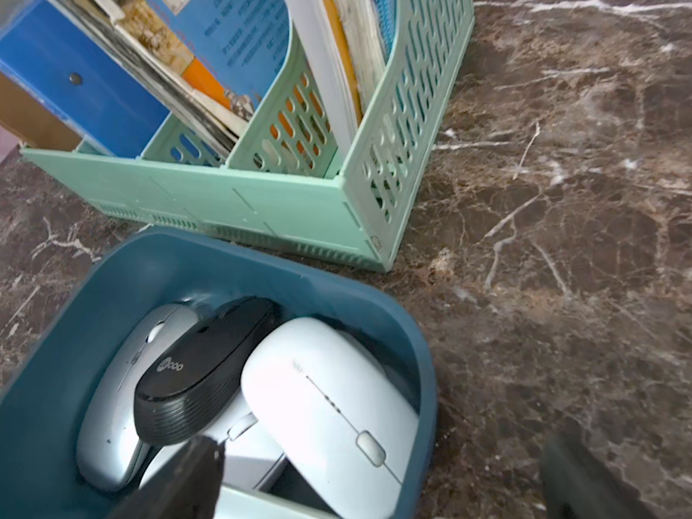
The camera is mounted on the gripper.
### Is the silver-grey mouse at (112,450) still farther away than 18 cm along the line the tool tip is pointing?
no

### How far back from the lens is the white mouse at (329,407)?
~19.2 cm

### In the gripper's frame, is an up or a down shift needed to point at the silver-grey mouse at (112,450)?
down

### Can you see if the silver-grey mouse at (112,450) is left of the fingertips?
yes

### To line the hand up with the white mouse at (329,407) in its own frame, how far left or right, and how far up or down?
left by 2.3 cm, down by 6.8 cm

